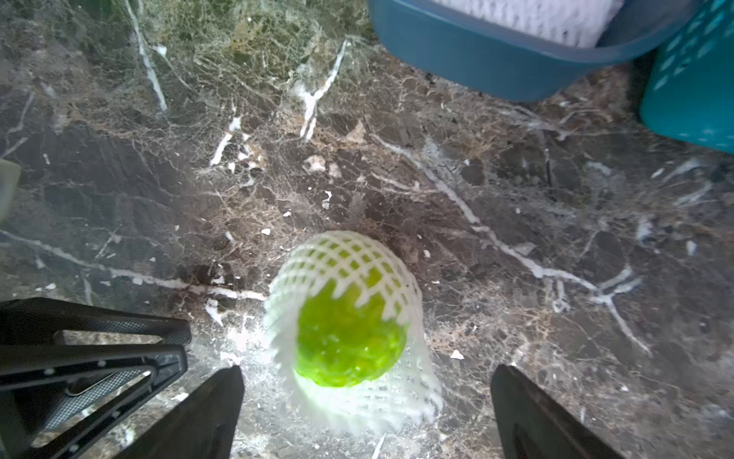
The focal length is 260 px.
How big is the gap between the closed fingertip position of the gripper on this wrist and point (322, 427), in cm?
13.0

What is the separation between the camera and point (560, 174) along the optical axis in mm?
173

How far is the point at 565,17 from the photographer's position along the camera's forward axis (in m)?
0.12

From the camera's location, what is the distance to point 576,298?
0.17 metres

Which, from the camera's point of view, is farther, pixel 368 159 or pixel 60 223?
pixel 60 223

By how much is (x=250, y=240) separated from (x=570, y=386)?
0.24 metres

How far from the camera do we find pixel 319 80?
0.18m

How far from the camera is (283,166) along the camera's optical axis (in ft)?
0.62

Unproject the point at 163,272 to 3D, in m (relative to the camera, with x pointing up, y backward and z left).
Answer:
(-0.027, -0.200, 0.156)

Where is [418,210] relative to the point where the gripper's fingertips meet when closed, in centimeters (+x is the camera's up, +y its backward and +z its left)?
(6.7, -8.6, -3.8)

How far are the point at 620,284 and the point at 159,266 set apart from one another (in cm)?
33.2

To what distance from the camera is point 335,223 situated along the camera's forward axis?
18.7 cm

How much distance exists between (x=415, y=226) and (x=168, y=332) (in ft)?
0.56

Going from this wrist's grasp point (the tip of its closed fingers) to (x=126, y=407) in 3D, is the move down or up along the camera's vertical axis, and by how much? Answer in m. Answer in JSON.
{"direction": "down", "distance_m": 0.027}

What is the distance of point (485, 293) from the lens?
0.588 ft

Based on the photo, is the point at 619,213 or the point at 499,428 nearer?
the point at 499,428

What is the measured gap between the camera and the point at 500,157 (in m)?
0.18

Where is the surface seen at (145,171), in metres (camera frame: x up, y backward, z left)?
(0.046, -0.198, 0.168)

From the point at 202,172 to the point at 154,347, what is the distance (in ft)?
0.38

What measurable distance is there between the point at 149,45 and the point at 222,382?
9.46 inches

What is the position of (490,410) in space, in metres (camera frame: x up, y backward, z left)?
(-0.115, -0.181, -0.090)

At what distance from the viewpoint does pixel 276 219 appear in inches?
7.50

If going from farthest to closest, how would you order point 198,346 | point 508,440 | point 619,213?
point 198,346, point 619,213, point 508,440

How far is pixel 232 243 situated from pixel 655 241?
29.2 centimetres

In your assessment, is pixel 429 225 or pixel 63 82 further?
pixel 63 82

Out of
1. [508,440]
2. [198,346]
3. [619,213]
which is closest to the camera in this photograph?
[508,440]

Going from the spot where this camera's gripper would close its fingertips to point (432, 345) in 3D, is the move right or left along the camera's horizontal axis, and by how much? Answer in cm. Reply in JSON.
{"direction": "right", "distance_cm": 4.8}
